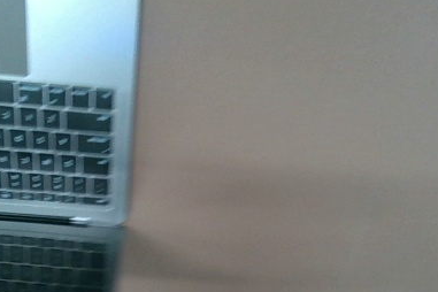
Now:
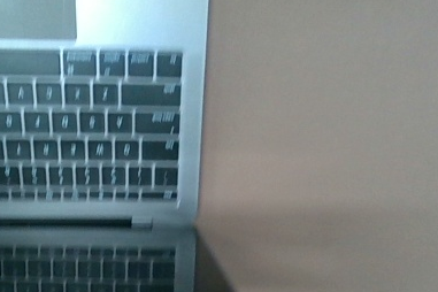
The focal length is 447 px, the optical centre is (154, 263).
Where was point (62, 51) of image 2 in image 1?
[17, 83]
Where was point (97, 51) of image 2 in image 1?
[46, 84]
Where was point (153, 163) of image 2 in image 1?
[90, 175]
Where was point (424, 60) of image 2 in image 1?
[314, 106]
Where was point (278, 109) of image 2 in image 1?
[194, 138]
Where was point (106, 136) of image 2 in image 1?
[51, 151]
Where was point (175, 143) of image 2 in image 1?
[107, 160]
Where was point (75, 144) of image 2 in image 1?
[26, 155]
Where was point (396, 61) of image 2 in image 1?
[291, 106]
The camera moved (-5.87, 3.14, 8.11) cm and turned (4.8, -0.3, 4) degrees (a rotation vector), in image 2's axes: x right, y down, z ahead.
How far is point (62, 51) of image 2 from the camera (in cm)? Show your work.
Match in image 1: (17, 83)
Lens distortion: small
With the camera's turn undone = (17, 83) rotated by (-4.8, 0.3, -4) degrees = (13, 135)
Parallax in y = 135 - 51 = 84 px
Pixels from centre = 135 - 263 = -128 px
Depth = (focal length * move down - pixels from centre * move ahead) / parallax = (447 * 3.14 - (-128) * 8.11) / 84 = (1403.58 - (-1038.08)) / 84 = 2441.66 / 84 = 29.1 cm
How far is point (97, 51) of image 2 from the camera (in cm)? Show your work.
Match in image 1: (46, 84)
Lens distortion: small
With the camera's turn undone = (46, 84) rotated by (-4.8, 0.3, -4) degrees = (41, 134)
Parallax in y = 134 - 51 = 83 px
Pixels from centre = 134 - 263 = -129 px
Depth = (focal length * move down - pixels from centre * move ahead) / parallax = (447 * 3.14 - (-129) * 8.11) / 83 = (1403.58 - (-1046.19)) / 83 = 2449.77 / 83 = 29.5 cm
